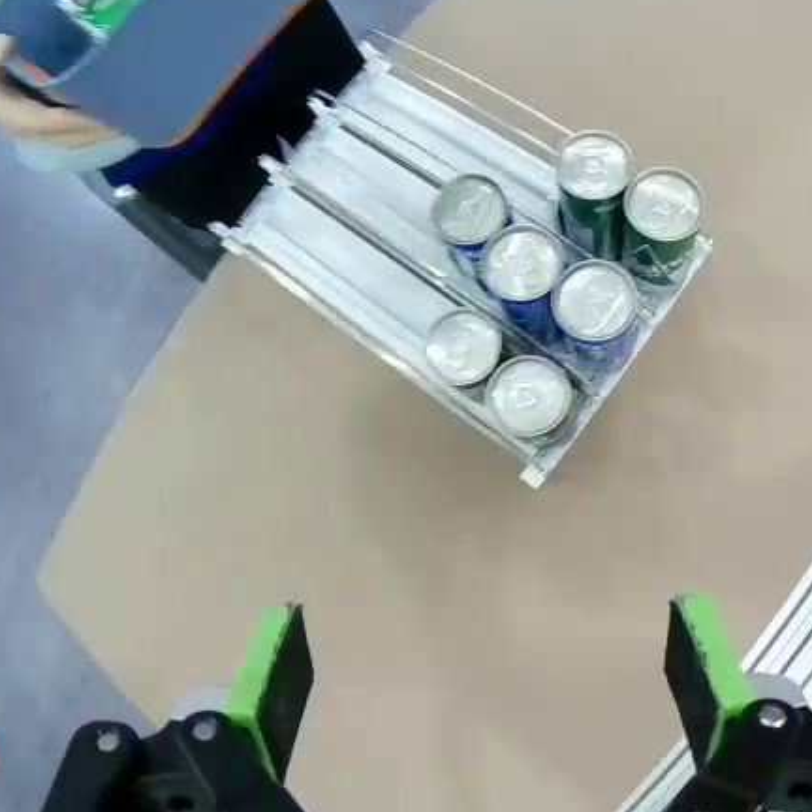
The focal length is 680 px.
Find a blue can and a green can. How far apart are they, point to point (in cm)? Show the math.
Blue can: pixel (521, 256), depth ≈ 42.2 cm
Green can: pixel (596, 160), depth ≈ 42.2 cm
Difference in the image plane ≈ 8.3 cm
Depth difference = 42.2 − 42.2 = 0.0 cm
Straight-line distance = √(difference in the image plane² + depth difference²) = √(8.3² + 0.0²) = 8.3 cm
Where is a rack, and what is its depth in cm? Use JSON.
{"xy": [339, 228], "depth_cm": 59.9}
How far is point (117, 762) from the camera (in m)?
0.08
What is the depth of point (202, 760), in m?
0.09
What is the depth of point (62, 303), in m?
1.72
